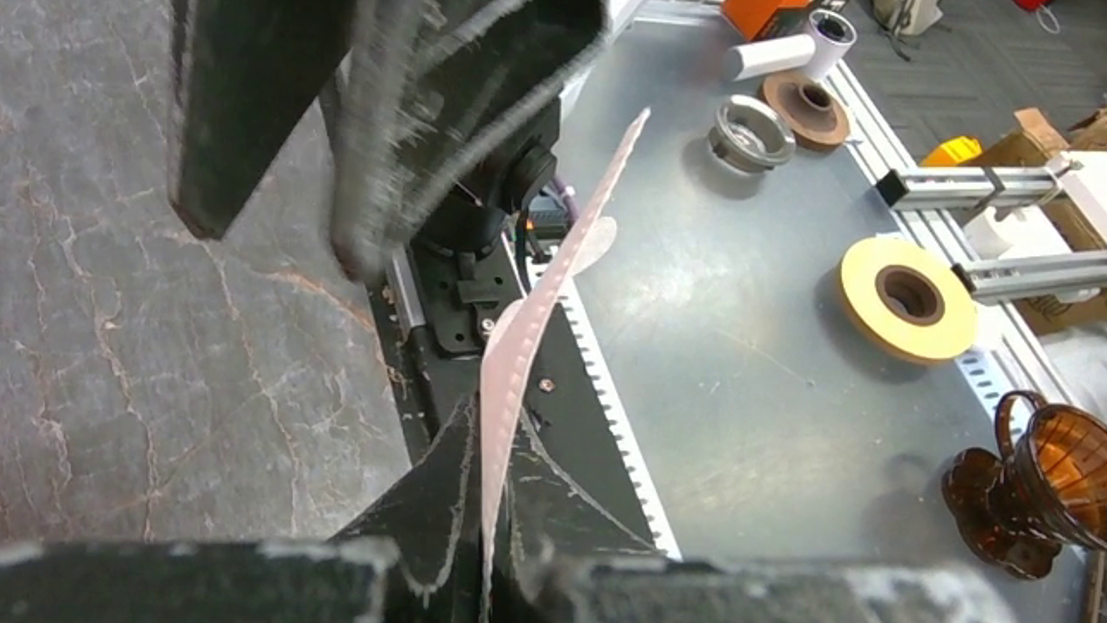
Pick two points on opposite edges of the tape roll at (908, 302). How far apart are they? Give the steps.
Physical size ≈ 12.0 cm
Opposite edges: (852, 246), (960, 354)
Size in pixels = √((960 − 852)² + (354 − 246)²) = 153 px
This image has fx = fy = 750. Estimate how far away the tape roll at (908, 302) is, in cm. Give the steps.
Distance from the camera = focal length × physical size ÷ size in pixels = 750 × 12.0 ÷ 153 = 58.8 cm
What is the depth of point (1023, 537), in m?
0.524
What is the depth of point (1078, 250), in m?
0.792
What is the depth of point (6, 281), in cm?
41.3
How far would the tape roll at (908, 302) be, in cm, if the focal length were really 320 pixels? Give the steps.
Distance from the camera = focal length × physical size ÷ size in pixels = 320 × 12.0 ÷ 153 = 25.1 cm
